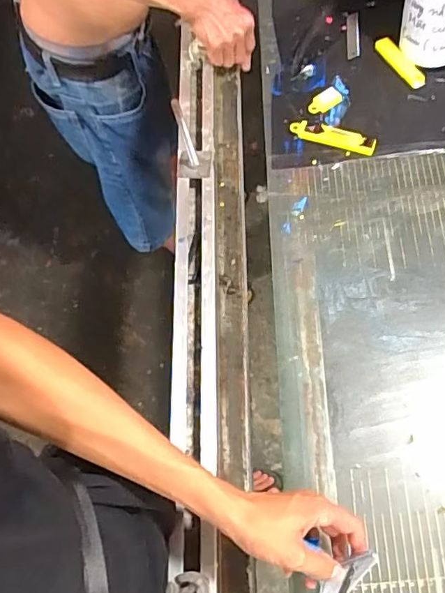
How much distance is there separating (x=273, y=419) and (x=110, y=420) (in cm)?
102.3

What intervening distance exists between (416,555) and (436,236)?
410 mm

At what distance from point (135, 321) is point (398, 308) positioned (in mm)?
1082

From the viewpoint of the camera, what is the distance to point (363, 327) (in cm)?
62.7

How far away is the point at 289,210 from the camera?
726 mm

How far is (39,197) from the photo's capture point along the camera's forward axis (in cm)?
201.9

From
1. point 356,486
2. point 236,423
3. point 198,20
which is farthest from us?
point 198,20

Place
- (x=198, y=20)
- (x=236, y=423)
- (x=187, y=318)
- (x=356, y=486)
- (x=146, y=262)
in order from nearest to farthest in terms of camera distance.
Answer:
(x=356, y=486), (x=236, y=423), (x=187, y=318), (x=198, y=20), (x=146, y=262)

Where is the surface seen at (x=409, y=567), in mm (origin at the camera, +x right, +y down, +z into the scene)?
(198, 289, 493)

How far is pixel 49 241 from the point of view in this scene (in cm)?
175.9

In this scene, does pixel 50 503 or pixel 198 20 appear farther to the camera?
pixel 198 20

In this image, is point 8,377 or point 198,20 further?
point 198,20

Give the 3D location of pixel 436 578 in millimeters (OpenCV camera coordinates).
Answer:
(224, 298, 482)

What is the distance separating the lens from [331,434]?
576 millimetres

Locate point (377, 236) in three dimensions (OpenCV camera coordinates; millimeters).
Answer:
(216, -80, 685)

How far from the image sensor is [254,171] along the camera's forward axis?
6.215 feet

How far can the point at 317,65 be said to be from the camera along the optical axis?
0.843 metres

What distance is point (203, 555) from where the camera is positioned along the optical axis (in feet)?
1.689

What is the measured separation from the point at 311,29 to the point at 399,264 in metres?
0.476

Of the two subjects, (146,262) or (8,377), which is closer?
(8,377)

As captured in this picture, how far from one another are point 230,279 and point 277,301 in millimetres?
71

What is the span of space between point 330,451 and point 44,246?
1.417 m

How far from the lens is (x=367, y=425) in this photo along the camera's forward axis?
57.0 centimetres
